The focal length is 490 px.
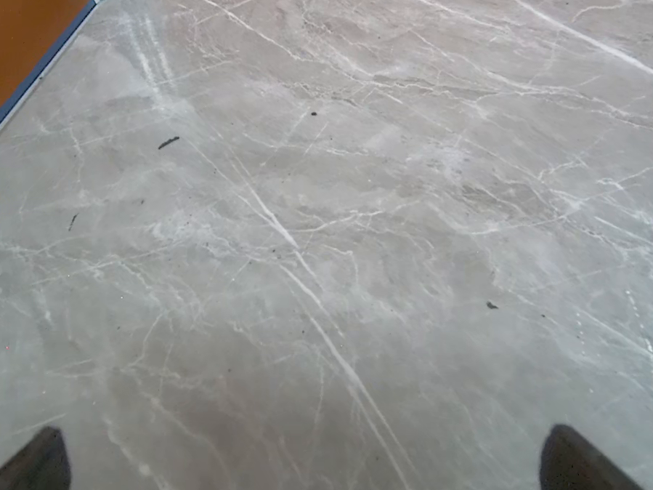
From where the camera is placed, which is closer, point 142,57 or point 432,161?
point 432,161

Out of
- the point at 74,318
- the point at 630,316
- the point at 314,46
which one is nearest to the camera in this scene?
the point at 630,316

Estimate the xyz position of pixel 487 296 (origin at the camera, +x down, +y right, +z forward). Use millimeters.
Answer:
(16, 59, 189)

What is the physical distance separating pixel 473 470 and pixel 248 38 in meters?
0.251

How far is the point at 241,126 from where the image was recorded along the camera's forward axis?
25.4 cm

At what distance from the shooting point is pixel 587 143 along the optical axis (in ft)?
0.734

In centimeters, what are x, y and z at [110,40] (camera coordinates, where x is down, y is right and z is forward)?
(-13.1, -14.9, 31.5)

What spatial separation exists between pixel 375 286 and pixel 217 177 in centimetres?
9.4

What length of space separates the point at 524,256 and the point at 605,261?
0.029 metres

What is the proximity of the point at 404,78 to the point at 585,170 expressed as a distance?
10.1cm

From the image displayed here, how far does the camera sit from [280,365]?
0.182m

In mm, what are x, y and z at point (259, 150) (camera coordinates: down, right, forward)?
(-46, -34, 242)

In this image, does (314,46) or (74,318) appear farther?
(314,46)

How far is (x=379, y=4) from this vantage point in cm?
30.6

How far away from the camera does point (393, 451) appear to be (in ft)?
0.538

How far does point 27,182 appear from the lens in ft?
0.811

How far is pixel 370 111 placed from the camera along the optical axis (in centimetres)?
25.1

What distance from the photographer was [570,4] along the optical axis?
285 millimetres

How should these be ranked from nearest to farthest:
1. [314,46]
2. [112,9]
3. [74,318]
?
[74,318], [314,46], [112,9]

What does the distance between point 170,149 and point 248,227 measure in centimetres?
7.0

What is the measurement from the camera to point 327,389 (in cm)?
17.6

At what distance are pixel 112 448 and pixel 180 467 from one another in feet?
0.083

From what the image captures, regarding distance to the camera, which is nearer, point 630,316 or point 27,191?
point 630,316
